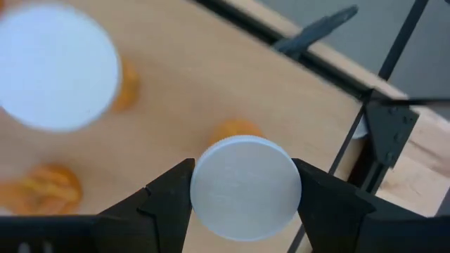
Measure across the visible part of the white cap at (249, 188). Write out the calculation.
True span ~ 4.4 cm
Endpoints: (190, 188), (301, 188)
Apparent span = 301 - 190 = 111 px
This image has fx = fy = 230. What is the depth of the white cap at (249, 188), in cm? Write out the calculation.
Distance = focal length * true span / apparent span = 230 * 4.4 / 111 = 9.1 cm
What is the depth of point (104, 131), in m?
0.153
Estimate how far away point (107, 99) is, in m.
0.087
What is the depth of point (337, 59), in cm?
21.8
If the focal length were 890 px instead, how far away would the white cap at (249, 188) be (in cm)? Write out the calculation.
Distance = focal length * true span / apparent span = 890 * 4.4 / 111 = 35.3 cm
